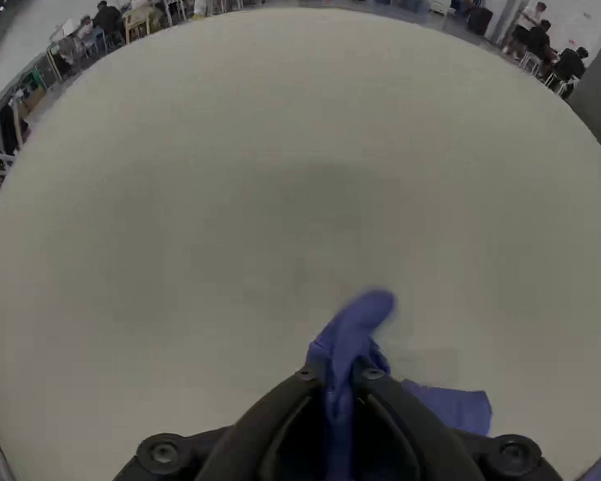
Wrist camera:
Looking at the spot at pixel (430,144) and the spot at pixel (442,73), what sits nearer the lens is the spot at pixel (430,144).
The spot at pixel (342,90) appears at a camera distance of twenty-four centimetres.
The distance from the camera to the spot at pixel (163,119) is twenty-five centimetres.
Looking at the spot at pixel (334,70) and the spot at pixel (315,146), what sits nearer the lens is the spot at pixel (315,146).
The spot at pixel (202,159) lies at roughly twenty-three centimetres from the camera.
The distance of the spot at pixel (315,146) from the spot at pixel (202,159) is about twelve centimetres.
